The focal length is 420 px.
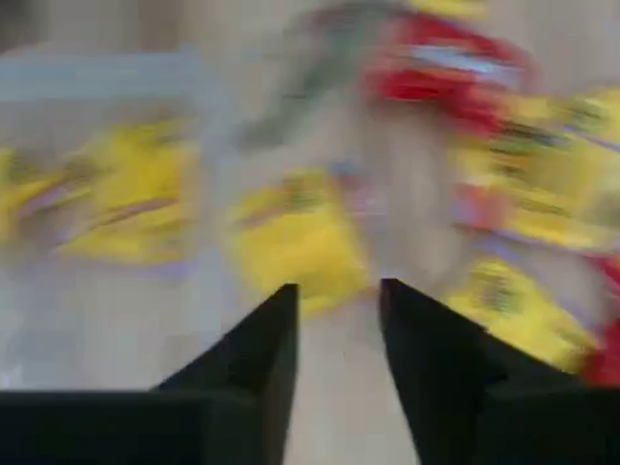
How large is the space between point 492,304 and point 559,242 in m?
0.048

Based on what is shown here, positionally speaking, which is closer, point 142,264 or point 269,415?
point 269,415

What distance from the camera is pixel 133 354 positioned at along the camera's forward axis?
250 millimetres

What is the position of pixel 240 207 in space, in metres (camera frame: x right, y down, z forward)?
(-0.042, -0.015, 0.253)

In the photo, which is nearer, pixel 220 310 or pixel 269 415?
pixel 269 415

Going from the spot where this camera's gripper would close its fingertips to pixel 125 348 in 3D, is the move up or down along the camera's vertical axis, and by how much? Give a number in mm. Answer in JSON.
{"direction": "down", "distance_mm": 51}

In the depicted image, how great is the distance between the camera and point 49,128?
0.262m

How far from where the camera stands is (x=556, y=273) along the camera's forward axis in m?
0.241

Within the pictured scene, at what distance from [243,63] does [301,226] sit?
10.8 cm

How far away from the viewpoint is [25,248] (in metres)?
0.257

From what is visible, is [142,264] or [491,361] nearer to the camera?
[491,361]

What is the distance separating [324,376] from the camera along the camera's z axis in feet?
0.800

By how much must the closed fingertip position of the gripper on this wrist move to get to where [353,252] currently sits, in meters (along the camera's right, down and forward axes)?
(0.017, -0.007, 0.134)

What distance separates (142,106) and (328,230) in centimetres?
14.1

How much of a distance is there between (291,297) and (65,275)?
220 millimetres

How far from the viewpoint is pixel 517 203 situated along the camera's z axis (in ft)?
0.754

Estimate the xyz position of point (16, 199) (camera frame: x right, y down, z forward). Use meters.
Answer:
(-0.186, -0.021, 0.260)

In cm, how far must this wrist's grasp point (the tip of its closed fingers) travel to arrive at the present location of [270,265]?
14.2

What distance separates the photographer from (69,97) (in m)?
0.263

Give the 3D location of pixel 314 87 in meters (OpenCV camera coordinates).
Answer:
(0.003, -0.089, 0.255)

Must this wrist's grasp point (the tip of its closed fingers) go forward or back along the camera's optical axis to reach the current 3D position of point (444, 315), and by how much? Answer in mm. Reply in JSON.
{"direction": "back", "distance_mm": 25}

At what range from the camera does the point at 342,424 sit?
0.242 metres

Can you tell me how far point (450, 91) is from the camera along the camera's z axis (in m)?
0.232

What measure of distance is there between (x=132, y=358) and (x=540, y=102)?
0.284 meters

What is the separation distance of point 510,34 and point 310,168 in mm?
144
